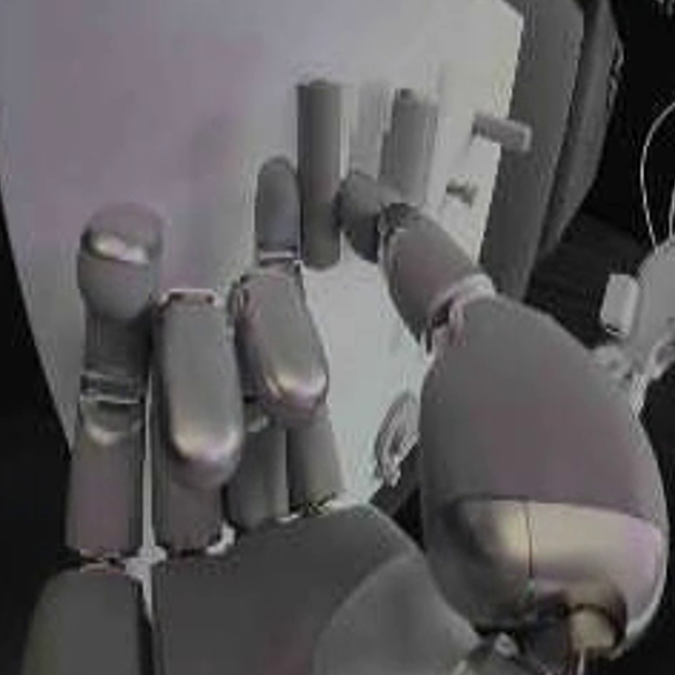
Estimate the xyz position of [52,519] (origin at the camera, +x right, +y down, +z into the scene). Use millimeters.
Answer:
(-114, 62, 126)

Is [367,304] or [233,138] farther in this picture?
[367,304]

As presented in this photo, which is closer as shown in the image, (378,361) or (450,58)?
(450,58)

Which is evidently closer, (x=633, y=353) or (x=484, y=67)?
(x=484, y=67)

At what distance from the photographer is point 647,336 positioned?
0.297 meters

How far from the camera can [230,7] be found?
0.335ft

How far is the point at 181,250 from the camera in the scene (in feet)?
0.416

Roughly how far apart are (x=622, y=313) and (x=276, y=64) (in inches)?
13.80

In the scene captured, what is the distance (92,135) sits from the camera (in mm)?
90

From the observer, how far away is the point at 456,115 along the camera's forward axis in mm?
234

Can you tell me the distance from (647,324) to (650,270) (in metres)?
0.046

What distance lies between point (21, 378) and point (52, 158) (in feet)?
0.194

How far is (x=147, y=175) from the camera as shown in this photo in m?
0.107

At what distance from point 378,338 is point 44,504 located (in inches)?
8.22

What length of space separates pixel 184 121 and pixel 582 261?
9.627 feet

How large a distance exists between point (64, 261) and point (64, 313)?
14mm

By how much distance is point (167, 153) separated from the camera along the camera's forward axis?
0.109 m

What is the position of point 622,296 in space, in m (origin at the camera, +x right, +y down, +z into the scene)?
(0.274, -0.026, 0.310)

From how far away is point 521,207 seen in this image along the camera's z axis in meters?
0.472

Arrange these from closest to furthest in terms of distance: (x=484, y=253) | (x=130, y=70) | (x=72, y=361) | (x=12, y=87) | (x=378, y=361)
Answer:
(x=12, y=87) < (x=130, y=70) < (x=72, y=361) < (x=378, y=361) < (x=484, y=253)

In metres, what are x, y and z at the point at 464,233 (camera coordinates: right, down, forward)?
(0.112, -0.072, 0.320)

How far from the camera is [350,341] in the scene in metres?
0.236

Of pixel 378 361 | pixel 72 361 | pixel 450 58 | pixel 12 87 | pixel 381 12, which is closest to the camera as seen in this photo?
pixel 12 87
